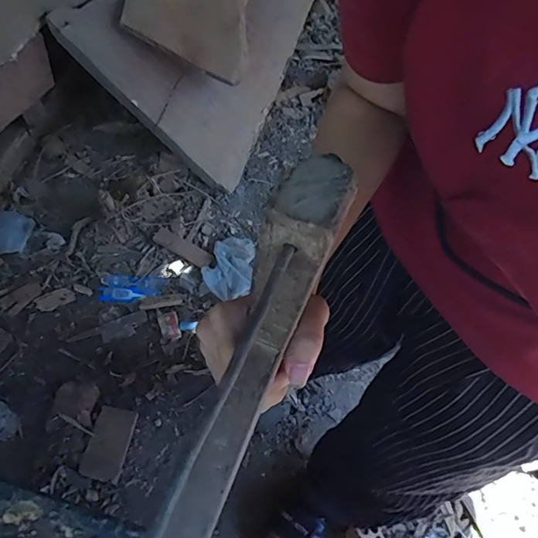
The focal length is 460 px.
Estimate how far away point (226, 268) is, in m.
1.363
